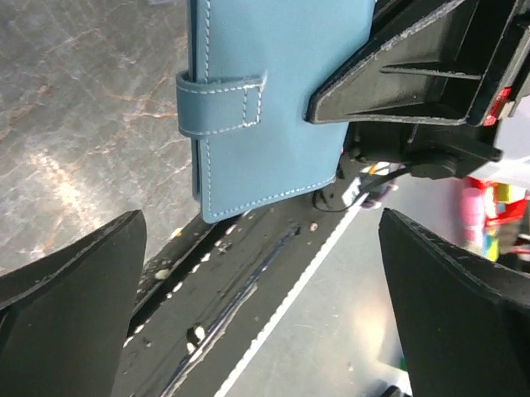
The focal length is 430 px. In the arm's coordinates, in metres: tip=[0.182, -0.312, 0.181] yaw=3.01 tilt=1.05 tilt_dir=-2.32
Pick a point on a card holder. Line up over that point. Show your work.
Card holder: pixel (280, 3)
Where the gripper would land: (190, 203)
Offset right in the picture ~ 0.011 m
Offset up in the picture ~ 0.075 m
Picture right, in the arm's axes = (cos(yaw), sin(yaw)) = (cos(3.01), sin(3.01)) = (-0.991, 0.131)
Picture up, in the arm's axes = (-sin(yaw), cos(yaw)) = (-0.131, -0.991)
Move = offset right * picture right + offset up * picture up = 0.011 * (-0.991, 0.131) + 0.075 * (-0.131, -0.991) = (-0.021, -0.073) m
Goal = tip + move = (0.182, -0.312) + (-0.021, -0.073) = (0.161, -0.385) m
Length of the move = sqrt((-0.021)**2 + (-0.073)**2) = 0.076 m
Lined up to begin with (within 0.02 m)? 0.076 >= 0.02, so no
